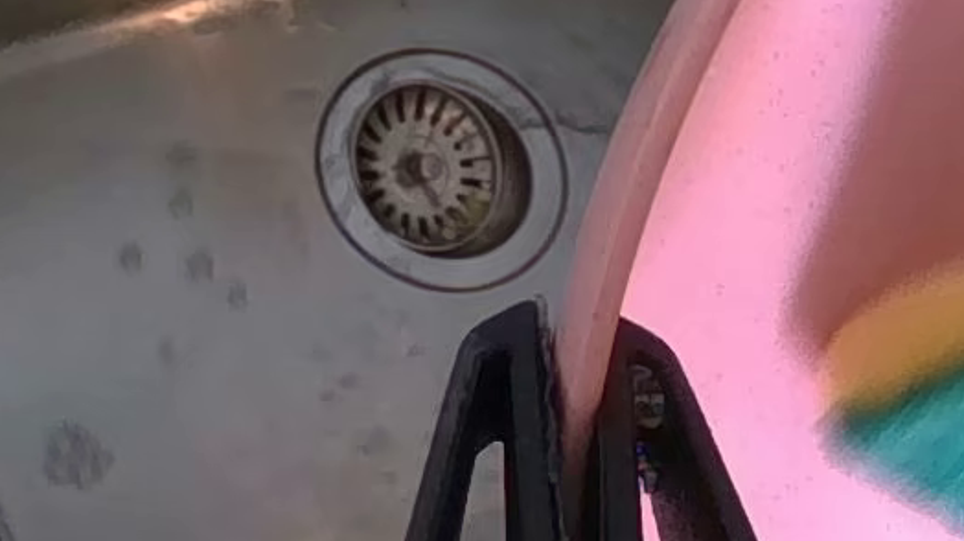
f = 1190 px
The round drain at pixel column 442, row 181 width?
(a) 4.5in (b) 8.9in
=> (a)
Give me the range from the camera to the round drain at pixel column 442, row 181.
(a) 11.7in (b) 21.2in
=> (b)
